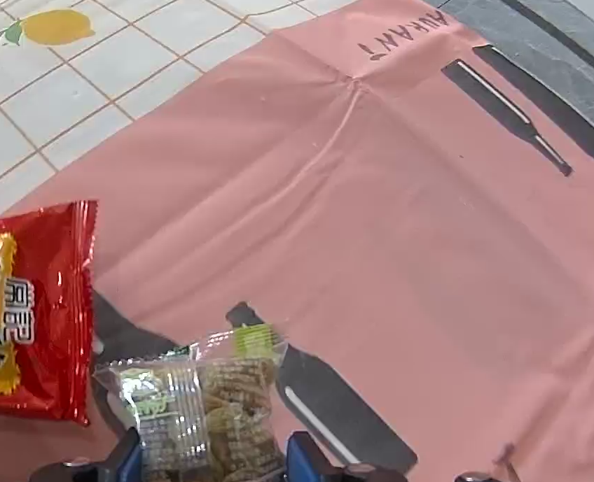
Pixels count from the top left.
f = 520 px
the spot at (256, 469) depth (from camera) (millimetres): 128
the spot at (474, 227) distance to camera (millimetres): 259
the pink mat at (404, 198) camera distance (millimetres): 260
closer to viewer the spot at (374, 422) vs the spot at (531, 90): spot at (374, 422)
farthest of the spot at (199, 285) and the spot at (70, 229): spot at (199, 285)
est. distance the spot at (474, 227) to the pink mat at (404, 198) (millimetres): 39
the spot at (486, 36) distance from lens (millimetres): 1053
